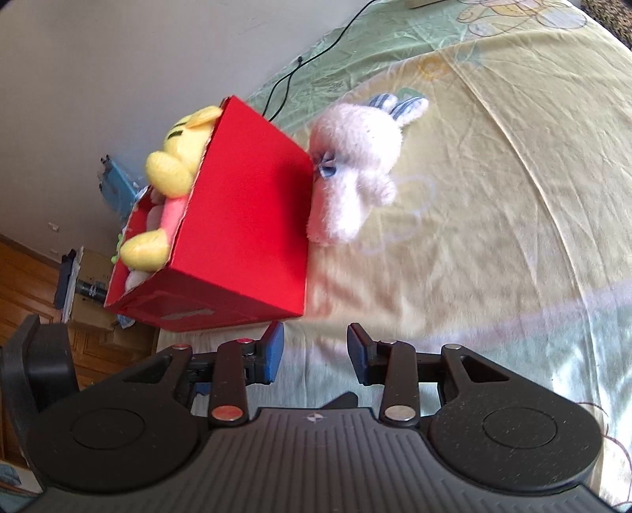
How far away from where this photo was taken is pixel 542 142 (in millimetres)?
159

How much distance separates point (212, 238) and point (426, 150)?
19.2 cm

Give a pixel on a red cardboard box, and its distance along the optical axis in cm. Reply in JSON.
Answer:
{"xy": [248, 236], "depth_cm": 23.6}

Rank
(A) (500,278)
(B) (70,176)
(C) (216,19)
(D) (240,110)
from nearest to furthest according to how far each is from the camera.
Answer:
1. (A) (500,278)
2. (D) (240,110)
3. (C) (216,19)
4. (B) (70,176)

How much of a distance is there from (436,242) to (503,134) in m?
0.107

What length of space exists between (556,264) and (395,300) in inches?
4.56

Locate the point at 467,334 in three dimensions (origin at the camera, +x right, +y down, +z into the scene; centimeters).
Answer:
(9.3, 4.8, 16.0)

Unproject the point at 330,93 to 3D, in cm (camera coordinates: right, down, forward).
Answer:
(2.0, -24.0, 38.8)

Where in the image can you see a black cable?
[318, 55]

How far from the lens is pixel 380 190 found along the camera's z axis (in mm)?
207

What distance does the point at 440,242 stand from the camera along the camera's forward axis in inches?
7.76

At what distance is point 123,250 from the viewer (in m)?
0.189

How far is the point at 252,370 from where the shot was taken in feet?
0.304

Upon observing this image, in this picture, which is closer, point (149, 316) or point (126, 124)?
point (149, 316)

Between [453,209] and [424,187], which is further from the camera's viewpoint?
[424,187]

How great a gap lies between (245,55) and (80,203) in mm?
1152

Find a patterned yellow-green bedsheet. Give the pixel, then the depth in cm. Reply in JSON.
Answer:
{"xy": [493, 197], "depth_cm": 17.8}

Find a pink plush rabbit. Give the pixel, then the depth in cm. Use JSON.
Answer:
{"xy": [355, 173], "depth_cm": 22.0}

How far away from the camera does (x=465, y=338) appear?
0.526 ft

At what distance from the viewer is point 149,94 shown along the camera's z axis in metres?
0.633

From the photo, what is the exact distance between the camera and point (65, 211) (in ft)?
3.771
